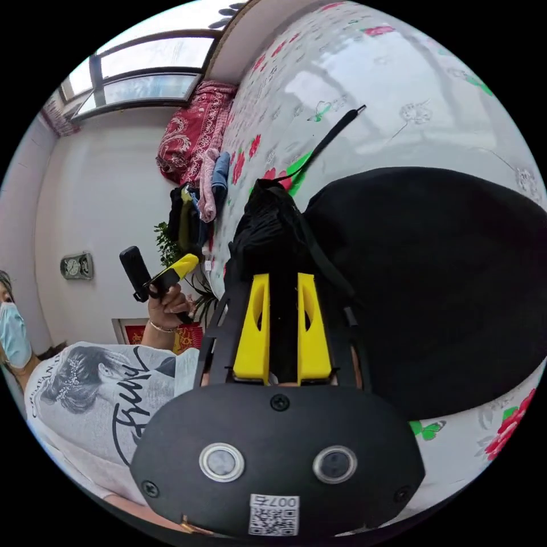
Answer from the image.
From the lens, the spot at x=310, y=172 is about 22 centimeters away.
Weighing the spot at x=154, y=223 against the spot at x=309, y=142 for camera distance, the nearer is the spot at x=309, y=142.
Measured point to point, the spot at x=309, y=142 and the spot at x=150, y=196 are 202 centimeters apart.
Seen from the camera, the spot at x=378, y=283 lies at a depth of 12 centimeters.
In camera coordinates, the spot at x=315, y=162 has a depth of 21 centimeters.
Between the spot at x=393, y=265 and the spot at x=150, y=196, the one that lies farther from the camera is the spot at x=150, y=196.
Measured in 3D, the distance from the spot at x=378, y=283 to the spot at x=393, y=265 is 2 centimeters.
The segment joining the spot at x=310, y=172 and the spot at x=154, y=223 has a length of 197 centimeters.
